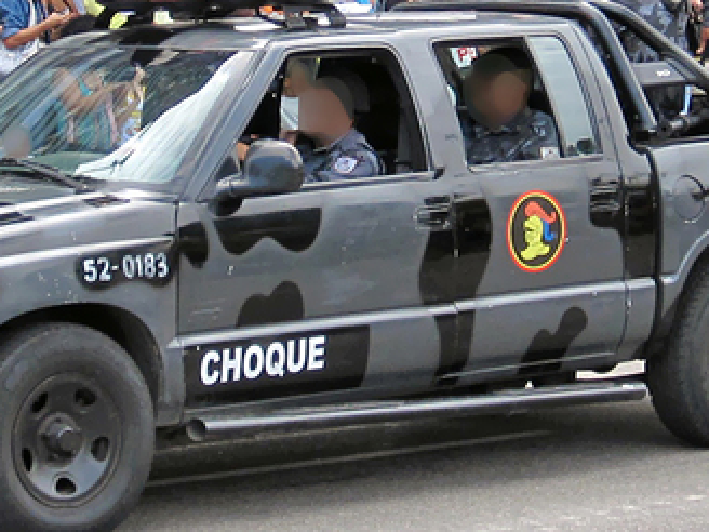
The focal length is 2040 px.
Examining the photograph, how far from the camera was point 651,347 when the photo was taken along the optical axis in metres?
7.92

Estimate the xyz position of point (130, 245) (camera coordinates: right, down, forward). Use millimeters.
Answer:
(-709, -65, 6459)

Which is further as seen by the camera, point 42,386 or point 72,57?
point 72,57

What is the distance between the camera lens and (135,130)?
6.96m

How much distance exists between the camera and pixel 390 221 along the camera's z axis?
7.07m

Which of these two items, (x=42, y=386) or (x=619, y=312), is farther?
(x=619, y=312)

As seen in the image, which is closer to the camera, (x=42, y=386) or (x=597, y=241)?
(x=42, y=386)

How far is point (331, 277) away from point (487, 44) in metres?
1.29

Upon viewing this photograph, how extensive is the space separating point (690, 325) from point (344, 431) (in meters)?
1.59

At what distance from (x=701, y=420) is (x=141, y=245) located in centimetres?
262

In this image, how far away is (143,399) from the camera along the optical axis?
21.3ft

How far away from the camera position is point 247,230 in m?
6.72

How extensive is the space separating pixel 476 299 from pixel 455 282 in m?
0.11

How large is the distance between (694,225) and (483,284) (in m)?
1.06

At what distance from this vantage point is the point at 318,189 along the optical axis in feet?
22.8

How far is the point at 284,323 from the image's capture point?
6818mm

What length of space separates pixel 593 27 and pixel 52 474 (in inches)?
116

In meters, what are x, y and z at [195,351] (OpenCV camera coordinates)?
(-0.52, 0.28, 6.63)

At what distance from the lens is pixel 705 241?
7.94 m

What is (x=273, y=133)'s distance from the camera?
7.30 metres

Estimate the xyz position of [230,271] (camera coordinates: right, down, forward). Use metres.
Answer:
(-0.41, 0.02, 6.67)
